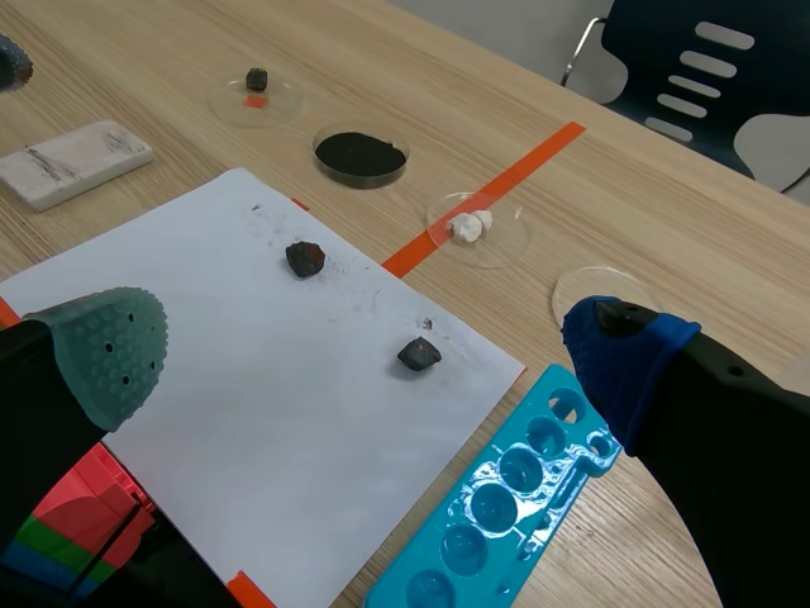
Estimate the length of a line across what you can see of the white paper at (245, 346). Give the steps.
Physical size ≈ 21.6 cm
Endpoints: (136, 479), (337, 237)
Size in pixels = sqrt((337 - 136)^2 + (479 - 237)^2) = 315 px
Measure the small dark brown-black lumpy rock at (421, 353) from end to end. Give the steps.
Physical size ≈ 2.1 cm
Endpoints: (409, 367), (431, 344)
Size in pixels = sqrt((431 - 409)^2 + (367 - 344)^2) = 32 px
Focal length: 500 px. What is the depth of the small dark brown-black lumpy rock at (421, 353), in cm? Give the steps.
Distance = focal length * physical size / size in pixels = 500 * 2.1 / 32 = 32.8 cm
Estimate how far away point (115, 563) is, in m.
0.246
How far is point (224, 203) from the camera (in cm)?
40.8
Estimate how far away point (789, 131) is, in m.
1.062
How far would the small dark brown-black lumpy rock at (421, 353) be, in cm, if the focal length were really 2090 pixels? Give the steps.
Distance = focal length * physical size / size in pixels = 2090 * 2.1 / 32 = 137.2 cm
